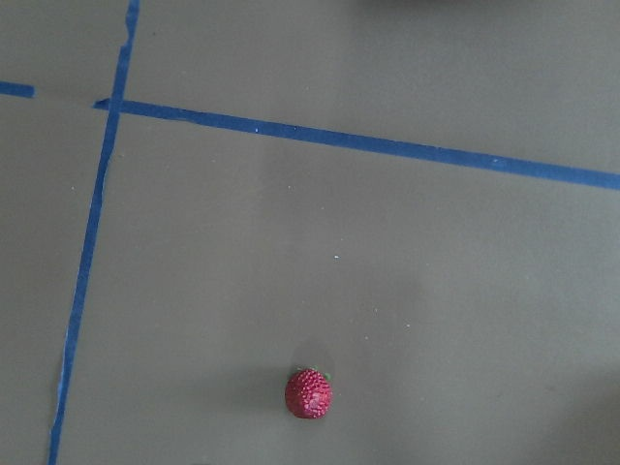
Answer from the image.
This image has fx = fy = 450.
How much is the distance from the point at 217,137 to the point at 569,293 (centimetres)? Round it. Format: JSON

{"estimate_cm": 26}

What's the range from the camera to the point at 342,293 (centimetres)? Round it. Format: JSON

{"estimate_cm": 31}

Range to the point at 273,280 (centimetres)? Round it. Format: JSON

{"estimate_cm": 32}

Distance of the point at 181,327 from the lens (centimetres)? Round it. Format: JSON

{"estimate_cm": 33}

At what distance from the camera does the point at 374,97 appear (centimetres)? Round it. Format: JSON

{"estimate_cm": 31}

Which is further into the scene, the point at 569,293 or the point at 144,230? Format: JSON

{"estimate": "point at 144,230"}

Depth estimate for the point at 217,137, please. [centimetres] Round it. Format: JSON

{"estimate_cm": 33}

